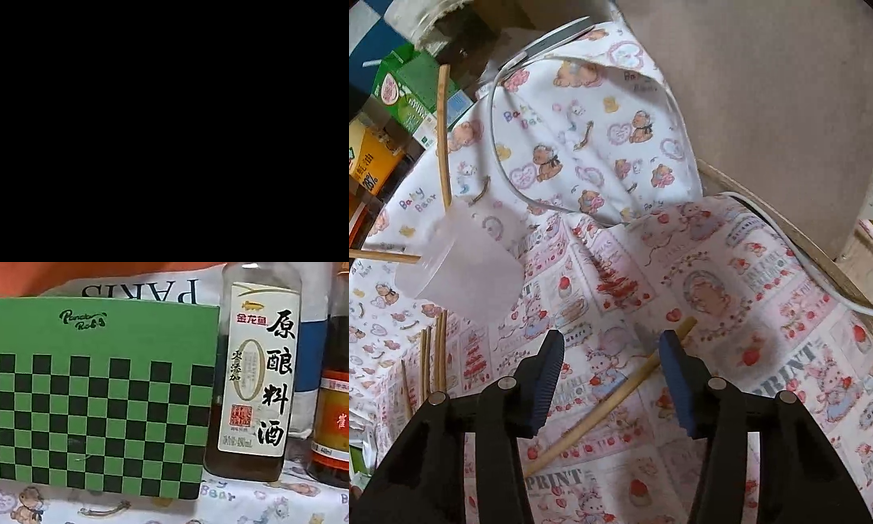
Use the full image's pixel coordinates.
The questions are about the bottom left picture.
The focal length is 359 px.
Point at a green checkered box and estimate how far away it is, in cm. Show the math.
Location: (90, 398)
Opposite edges: (83, 489), (95, 298)
Span in pixels = sqrt((95 - 83)^2 + (489 - 298)^2) = 191 px
Actual span ≈ 13.2 cm
Depth = focal length * actual span / span in pixels = 359 * 13.2 / 191 = 24.8 cm
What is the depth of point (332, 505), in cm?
26.0
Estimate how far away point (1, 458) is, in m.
0.256
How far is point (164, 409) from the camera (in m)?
0.234
